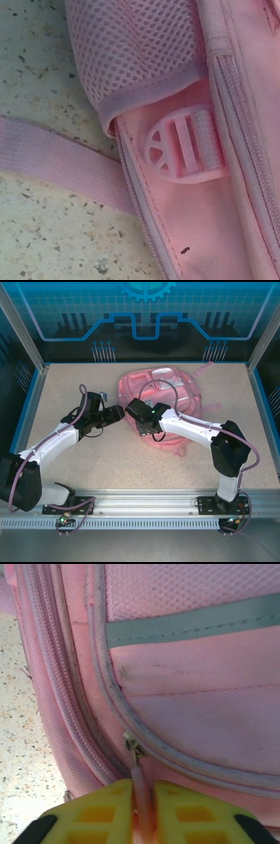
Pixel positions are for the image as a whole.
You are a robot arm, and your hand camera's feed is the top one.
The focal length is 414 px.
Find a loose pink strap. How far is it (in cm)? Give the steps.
Location: (20, 142)
Edge pixels: (34, 178), (51, 132)
Span in the image = √((51 − 34)² + (178 − 132)²) = 49 px
Real span ≈ 2.5 cm
Depth = focal length × real span / span in the image = 414 × 2.5 / 49 = 21.1 cm
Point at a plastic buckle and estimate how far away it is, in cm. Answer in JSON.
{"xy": [182, 142], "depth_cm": 17.7}
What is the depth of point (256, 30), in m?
0.172
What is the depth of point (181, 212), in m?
0.192
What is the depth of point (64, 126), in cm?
21.4
